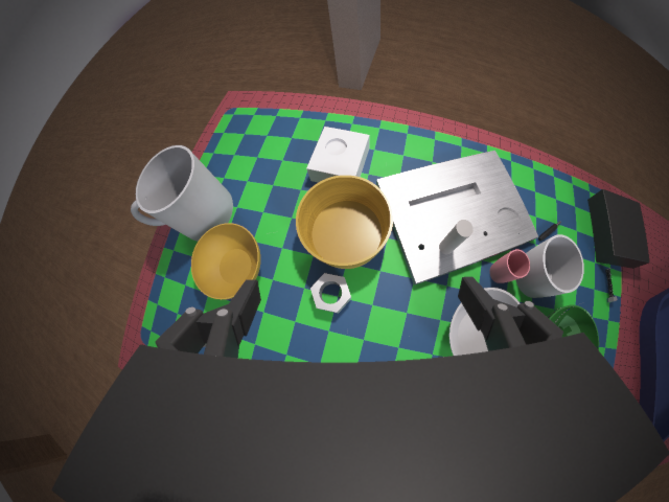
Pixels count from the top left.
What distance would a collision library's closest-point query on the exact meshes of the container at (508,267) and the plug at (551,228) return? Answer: 7 centimetres
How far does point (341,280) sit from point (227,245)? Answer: 15 centimetres
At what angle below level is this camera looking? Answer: 74°
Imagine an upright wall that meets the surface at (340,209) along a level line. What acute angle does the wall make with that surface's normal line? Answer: 0°
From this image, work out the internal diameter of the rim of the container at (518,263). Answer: 3 centimetres
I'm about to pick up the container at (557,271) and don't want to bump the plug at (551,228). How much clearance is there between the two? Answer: 2 centimetres
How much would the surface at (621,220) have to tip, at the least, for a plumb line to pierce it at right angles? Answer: 0°
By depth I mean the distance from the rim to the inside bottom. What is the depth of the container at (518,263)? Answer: 5 centimetres
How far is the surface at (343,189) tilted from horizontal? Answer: 82°
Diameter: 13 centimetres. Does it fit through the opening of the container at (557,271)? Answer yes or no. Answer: no
